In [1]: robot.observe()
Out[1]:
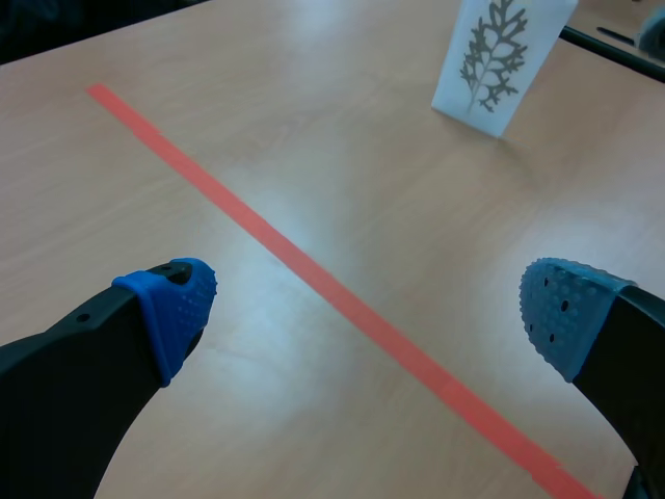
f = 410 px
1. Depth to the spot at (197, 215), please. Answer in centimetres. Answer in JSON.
{"answer_cm": 34.8}
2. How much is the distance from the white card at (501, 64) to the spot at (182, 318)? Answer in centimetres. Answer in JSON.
{"answer_cm": 42.1}
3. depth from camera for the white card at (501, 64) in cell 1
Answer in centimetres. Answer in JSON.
{"answer_cm": 40.4}
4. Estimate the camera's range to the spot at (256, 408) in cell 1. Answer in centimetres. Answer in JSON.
{"answer_cm": 26.4}
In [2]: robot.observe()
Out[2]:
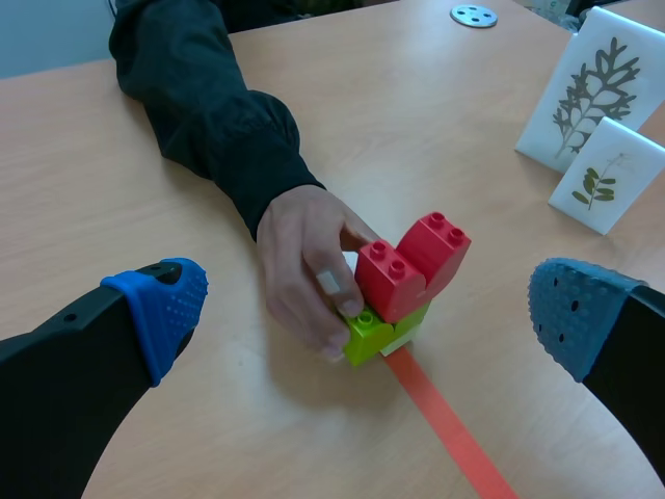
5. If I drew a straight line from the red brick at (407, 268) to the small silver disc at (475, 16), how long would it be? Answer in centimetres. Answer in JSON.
{"answer_cm": 58.0}
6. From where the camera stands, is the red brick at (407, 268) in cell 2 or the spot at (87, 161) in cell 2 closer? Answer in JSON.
{"answer": "red brick at (407, 268) in cell 2"}
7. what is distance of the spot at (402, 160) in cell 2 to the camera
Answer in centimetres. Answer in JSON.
{"answer_cm": 41.9}
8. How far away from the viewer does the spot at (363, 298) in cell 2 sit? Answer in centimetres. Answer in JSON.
{"answer_cm": 24.7}
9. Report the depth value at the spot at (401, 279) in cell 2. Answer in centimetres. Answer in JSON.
{"answer_cm": 22.0}
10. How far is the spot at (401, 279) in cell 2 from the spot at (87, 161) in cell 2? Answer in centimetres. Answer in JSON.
{"answer_cm": 33.6}
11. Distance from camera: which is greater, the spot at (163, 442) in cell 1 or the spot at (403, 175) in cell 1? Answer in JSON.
{"answer": "spot at (403, 175) in cell 1"}
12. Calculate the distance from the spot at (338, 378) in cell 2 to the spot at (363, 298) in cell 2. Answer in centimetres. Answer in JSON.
{"answer_cm": 7.0}
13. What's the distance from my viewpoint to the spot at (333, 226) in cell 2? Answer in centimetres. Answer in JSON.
{"answer_cm": 25.8}
